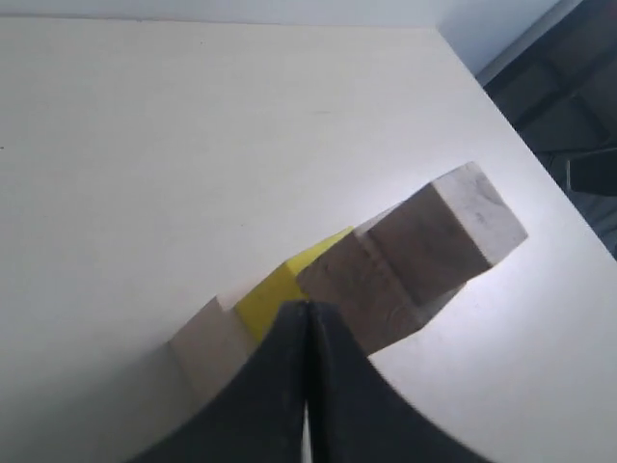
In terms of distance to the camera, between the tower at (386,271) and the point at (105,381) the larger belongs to the point at (105,381).
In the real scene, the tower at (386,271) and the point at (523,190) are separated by 65.5 centimetres, point to point.
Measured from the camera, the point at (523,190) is 77.2 centimetres away.
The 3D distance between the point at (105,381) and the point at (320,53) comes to 49.6 centimetres.
